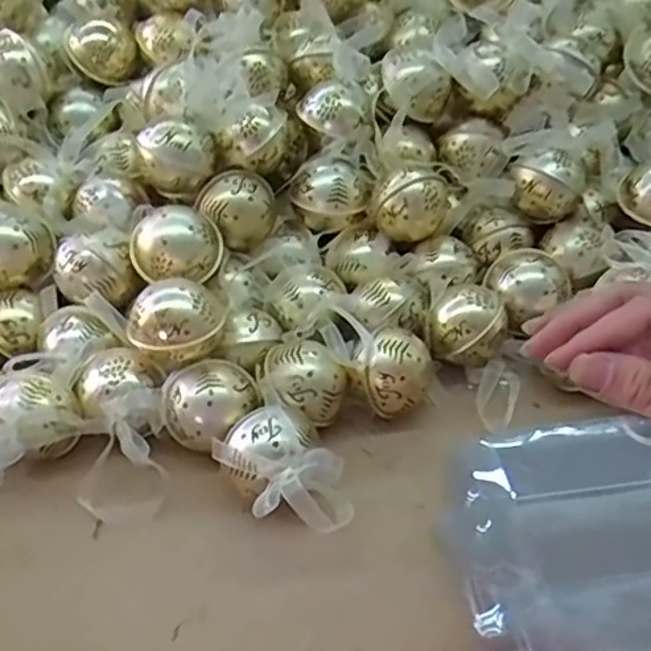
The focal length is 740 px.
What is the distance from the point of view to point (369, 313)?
0.510 m

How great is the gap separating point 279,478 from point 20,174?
0.314 metres

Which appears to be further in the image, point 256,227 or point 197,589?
point 256,227

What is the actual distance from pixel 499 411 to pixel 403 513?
0.093 m

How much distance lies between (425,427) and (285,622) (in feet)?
0.524

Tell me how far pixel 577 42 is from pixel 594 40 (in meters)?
0.037

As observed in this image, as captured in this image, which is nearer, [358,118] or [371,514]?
[371,514]

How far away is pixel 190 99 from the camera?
0.543m

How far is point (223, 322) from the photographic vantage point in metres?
0.483

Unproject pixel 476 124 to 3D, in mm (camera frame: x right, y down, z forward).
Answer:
(114, -152, 570)

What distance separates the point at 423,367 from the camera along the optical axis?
0.468 meters

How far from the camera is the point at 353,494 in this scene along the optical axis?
0.440 metres

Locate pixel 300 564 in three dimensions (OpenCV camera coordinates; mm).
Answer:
(-14, 133, 407)

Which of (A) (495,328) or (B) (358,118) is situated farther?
(B) (358,118)

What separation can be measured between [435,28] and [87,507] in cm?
45.0

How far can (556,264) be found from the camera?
528mm

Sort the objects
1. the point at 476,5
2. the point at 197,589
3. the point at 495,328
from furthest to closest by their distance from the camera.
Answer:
the point at 476,5 > the point at 495,328 > the point at 197,589

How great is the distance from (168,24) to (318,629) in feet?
1.554

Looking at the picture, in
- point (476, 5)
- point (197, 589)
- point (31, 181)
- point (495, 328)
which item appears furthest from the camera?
point (476, 5)

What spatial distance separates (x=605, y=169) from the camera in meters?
0.589

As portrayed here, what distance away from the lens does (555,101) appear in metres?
0.567

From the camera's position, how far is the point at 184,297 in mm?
456

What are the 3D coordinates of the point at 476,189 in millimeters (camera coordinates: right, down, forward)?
(114, -102, 564)
